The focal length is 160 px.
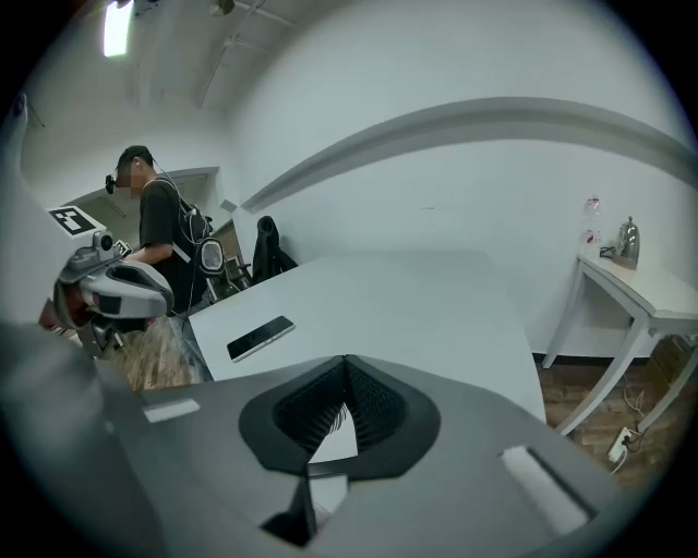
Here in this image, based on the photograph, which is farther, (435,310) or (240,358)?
(435,310)

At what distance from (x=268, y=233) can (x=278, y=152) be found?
2.493 feet

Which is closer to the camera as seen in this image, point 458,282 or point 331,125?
point 458,282

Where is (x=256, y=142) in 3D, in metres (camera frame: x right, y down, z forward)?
(-0.951, -1.417, 1.336)

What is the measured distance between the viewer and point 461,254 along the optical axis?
0.736 metres

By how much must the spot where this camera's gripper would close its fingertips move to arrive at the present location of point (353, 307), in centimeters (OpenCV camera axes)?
(2.9, 3.9, 34.1)

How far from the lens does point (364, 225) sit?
1.158m

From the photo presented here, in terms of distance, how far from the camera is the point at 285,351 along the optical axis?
1.055 ft

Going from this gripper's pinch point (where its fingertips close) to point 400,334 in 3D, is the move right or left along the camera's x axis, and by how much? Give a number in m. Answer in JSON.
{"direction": "right", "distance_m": 0.120}

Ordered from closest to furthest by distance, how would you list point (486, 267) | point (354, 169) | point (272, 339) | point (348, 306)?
point (272, 339)
point (348, 306)
point (486, 267)
point (354, 169)

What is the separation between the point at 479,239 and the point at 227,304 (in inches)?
50.65

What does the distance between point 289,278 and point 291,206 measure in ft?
3.567

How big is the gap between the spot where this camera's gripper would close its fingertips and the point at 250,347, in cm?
32.6

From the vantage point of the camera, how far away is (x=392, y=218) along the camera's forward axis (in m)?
1.017

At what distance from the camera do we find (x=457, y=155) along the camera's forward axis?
65.1 centimetres

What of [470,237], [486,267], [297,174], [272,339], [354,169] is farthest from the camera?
[297,174]

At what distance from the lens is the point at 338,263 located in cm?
92.4

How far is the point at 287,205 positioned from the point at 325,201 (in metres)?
0.562

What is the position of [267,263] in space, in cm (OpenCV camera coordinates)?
(-74.3, -11.0, 146.6)

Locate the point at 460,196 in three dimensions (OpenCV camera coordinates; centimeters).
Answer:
(61.6, -42.0, 72.8)

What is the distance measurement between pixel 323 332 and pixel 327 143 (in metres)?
1.145

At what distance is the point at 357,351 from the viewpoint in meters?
0.296

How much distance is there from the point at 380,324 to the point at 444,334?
139 mm

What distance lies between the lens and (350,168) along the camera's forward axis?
105.4 centimetres

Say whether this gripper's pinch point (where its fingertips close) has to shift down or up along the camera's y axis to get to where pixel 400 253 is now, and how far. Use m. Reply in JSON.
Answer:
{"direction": "up", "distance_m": 0.177}

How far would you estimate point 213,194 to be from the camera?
2.872 meters
